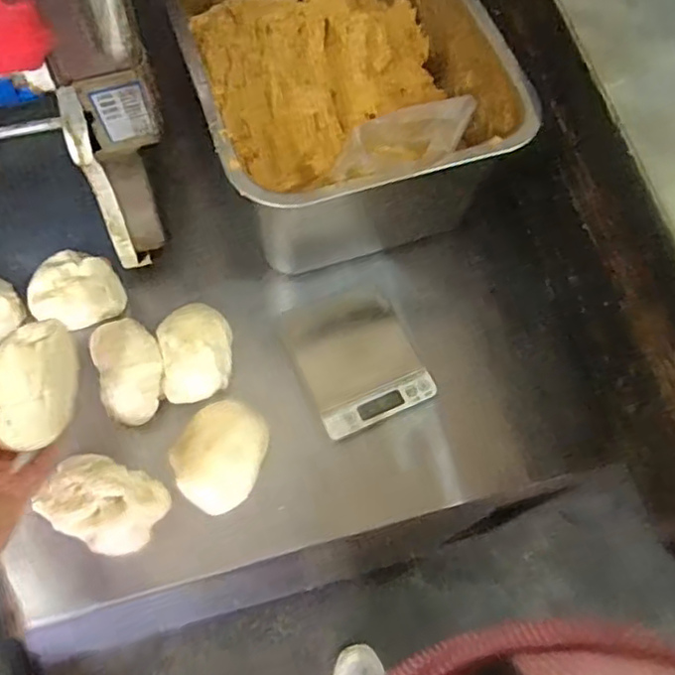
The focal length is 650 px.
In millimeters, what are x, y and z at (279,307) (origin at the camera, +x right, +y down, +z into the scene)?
(-60, -31, 666)

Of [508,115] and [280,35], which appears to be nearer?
[508,115]

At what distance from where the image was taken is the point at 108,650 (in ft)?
3.753

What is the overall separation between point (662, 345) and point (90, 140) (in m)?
0.431

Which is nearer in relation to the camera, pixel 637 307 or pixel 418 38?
pixel 637 307

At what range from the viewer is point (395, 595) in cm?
125.4

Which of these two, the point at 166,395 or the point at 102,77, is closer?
the point at 102,77

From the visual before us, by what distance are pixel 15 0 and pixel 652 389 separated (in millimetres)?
475

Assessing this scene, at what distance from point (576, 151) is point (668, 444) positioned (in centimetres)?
23.9

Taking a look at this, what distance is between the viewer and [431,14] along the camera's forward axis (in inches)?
25.03

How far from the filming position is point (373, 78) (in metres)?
0.645

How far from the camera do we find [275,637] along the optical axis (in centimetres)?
124.0

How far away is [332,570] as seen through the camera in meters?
1.266

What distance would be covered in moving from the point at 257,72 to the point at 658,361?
443 millimetres

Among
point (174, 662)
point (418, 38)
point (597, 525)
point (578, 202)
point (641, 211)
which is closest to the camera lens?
point (641, 211)

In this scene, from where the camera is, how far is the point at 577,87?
50.7 centimetres

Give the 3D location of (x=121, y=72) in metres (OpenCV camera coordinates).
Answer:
(-0.133, -0.162, 0.398)

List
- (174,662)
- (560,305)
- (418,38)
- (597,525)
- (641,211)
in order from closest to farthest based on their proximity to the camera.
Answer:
(641,211) → (560,305) → (418,38) → (174,662) → (597,525)

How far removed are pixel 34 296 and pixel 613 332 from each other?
494 millimetres

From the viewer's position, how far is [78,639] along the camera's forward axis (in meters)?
1.125

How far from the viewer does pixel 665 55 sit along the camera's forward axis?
1.738 ft

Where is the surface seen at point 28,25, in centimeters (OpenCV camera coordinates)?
(-15.3, -15.5, 32.2)

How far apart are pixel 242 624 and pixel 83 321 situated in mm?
867
